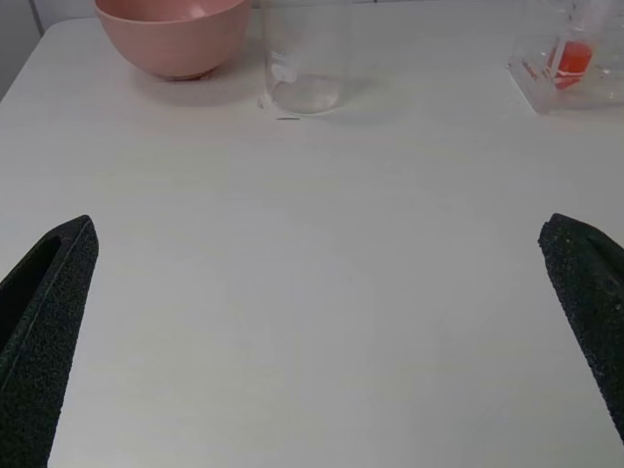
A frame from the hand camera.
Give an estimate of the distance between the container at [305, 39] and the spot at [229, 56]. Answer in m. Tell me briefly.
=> Measured in 3D, the distance from the container at [305, 39] to the spot at [229, 56] is 0.11 m.
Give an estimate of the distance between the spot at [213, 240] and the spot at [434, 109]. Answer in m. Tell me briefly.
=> Measured in 3D, the distance from the spot at [213, 240] to the spot at [434, 109] is 0.24 m.
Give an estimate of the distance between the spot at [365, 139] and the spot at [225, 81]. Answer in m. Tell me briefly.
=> Measured in 3D, the distance from the spot at [365, 139] to the spot at [225, 81] is 0.16 m.
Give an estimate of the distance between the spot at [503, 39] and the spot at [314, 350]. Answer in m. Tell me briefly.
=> Measured in 3D, the distance from the spot at [503, 39] to the spot at [314, 350] is 0.42 m.
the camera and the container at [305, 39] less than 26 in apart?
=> Yes.
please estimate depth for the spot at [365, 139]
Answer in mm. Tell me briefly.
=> The distance from the camera to the spot at [365, 139] is 472 mm.
